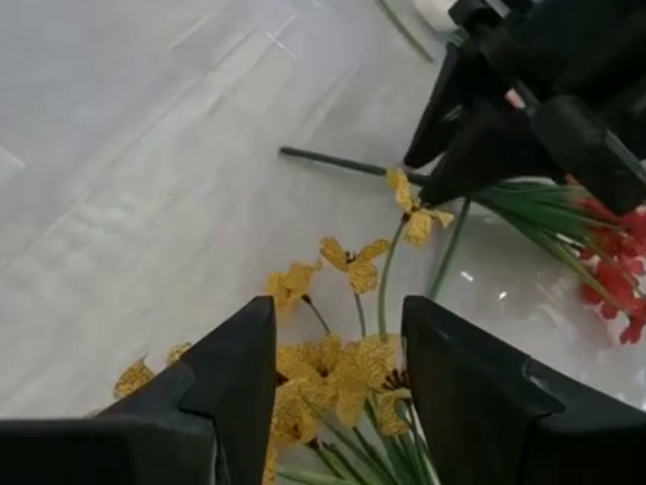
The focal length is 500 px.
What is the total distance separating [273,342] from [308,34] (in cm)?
30.8

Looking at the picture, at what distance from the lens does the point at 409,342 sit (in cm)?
10.3

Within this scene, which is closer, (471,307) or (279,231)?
(279,231)

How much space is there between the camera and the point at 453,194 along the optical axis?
281mm

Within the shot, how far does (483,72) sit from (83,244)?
24.2 cm

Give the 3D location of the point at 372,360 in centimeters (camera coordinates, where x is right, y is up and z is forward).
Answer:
(2.0, -4.8, 20.2)

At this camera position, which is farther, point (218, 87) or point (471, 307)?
point (471, 307)

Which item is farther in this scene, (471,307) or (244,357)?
(471,307)

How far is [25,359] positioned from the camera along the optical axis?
6.26 inches

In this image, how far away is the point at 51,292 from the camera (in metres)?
0.174

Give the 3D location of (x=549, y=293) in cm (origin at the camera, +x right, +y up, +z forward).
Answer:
(16.4, -3.7, 36.8)

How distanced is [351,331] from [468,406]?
0.171 meters

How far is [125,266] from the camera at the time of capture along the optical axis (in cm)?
19.4

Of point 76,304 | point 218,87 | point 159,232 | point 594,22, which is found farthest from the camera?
point 218,87

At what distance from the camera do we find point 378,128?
34.4 cm

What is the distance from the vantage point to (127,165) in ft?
0.710

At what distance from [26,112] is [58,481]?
208mm

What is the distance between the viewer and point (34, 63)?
0.213 metres

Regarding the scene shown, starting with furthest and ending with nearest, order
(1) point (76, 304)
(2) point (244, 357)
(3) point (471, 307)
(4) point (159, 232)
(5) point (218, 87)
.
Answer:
(3) point (471, 307)
(5) point (218, 87)
(4) point (159, 232)
(1) point (76, 304)
(2) point (244, 357)

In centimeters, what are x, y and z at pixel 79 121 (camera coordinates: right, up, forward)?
(-10.9, 5.4, 21.3)

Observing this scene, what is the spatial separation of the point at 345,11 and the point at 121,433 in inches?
16.35

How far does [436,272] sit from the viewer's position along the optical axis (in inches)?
12.08
